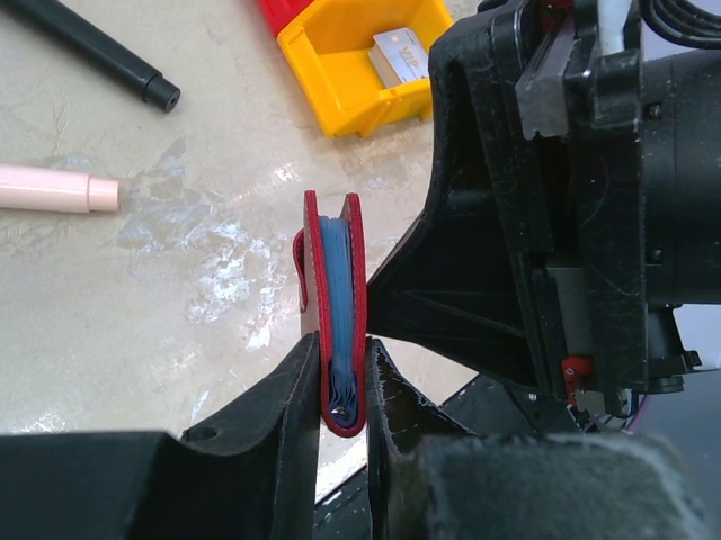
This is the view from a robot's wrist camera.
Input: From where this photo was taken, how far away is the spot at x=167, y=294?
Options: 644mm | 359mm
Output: 359mm
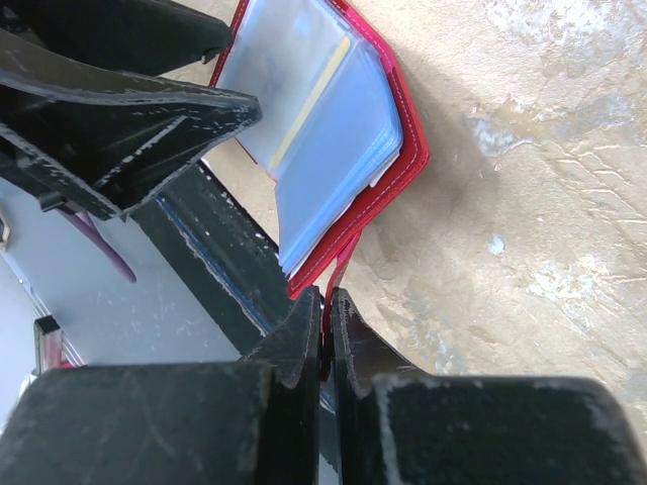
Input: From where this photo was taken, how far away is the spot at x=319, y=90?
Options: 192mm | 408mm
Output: 192mm
